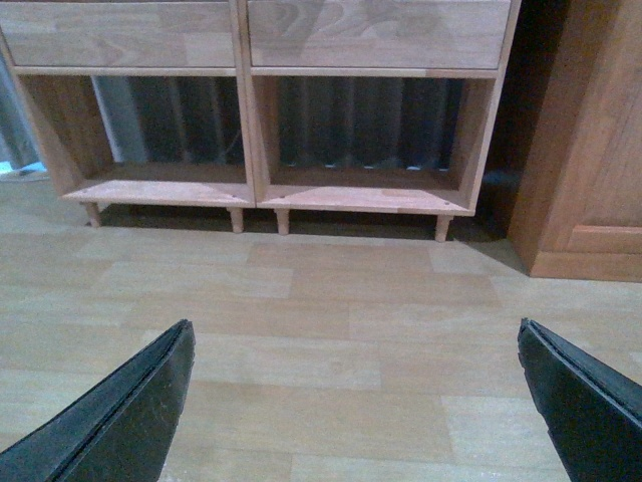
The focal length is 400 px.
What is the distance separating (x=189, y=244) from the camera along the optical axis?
1.13 meters

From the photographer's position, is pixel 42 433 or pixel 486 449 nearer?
pixel 42 433

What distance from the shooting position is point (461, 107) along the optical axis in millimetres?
1086

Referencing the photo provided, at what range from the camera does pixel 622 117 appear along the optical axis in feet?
2.63

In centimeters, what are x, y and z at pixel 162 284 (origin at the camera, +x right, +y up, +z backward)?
(-39.0, -9.5, -97.5)

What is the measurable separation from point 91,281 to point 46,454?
1.06 m

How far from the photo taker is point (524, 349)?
0.323 feet

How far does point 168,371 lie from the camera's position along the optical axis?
84 mm

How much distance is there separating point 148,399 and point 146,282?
3.248ft

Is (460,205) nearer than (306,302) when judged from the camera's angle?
No

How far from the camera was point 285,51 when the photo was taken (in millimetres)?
893

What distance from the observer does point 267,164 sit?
3.795 ft

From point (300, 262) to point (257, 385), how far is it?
15.59 inches

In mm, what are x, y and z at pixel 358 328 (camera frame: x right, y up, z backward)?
(80, -177, -852)

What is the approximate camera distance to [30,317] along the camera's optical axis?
0.88 metres

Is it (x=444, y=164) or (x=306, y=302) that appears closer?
(x=306, y=302)

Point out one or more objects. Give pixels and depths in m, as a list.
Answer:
- shelf (246, 121): 0.985 m
- darker wooden cabinet (591, 151): 0.840 m

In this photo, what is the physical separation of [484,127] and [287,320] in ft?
2.16
